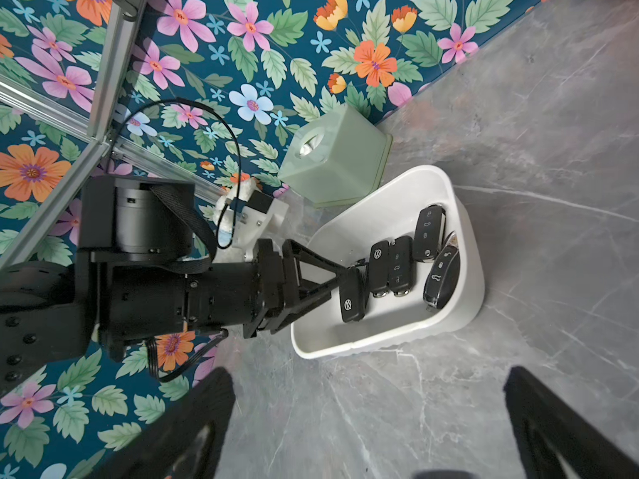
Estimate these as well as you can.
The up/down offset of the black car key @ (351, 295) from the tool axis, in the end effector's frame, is 144 mm down.
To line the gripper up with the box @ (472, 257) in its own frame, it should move 93 mm right and 43 mm down.
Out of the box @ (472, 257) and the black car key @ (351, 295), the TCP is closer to the box.
